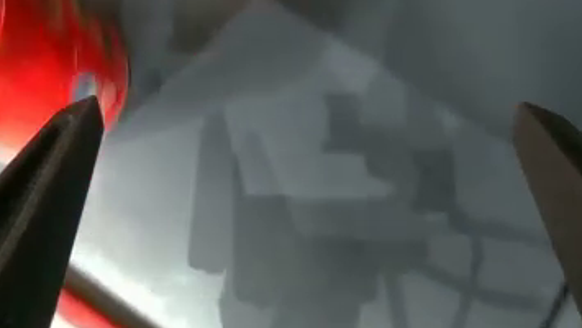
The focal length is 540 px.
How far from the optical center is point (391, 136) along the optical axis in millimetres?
228

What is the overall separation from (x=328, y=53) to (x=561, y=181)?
0.477 feet

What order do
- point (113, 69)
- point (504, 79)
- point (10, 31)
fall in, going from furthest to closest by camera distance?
point (504, 79)
point (113, 69)
point (10, 31)

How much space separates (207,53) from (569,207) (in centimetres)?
16.6

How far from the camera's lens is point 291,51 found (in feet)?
0.764

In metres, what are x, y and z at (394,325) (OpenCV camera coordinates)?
(0.040, 0.062, 0.212)

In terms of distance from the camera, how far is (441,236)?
0.221 meters

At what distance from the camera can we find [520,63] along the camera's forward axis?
0.793ft

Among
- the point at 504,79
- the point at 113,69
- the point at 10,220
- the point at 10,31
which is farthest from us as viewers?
the point at 504,79

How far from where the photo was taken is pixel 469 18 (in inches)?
9.62

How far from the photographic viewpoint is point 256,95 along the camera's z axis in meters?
0.227

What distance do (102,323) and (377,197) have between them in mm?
121

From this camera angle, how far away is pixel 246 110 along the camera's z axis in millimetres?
225

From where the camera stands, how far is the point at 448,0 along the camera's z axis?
24.5cm

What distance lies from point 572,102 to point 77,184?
8.52 inches

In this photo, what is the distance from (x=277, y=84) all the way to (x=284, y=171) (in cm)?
3.8

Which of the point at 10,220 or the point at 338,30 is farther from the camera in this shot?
the point at 338,30

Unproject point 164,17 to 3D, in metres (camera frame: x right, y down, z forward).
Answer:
(-0.056, -0.065, 0.232)

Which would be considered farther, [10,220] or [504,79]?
[504,79]

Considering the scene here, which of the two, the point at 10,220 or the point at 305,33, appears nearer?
the point at 10,220

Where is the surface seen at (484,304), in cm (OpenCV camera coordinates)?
(7.6, 5.5, 21.7)

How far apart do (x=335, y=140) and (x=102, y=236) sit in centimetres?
10.3

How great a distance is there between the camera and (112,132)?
8.66 inches
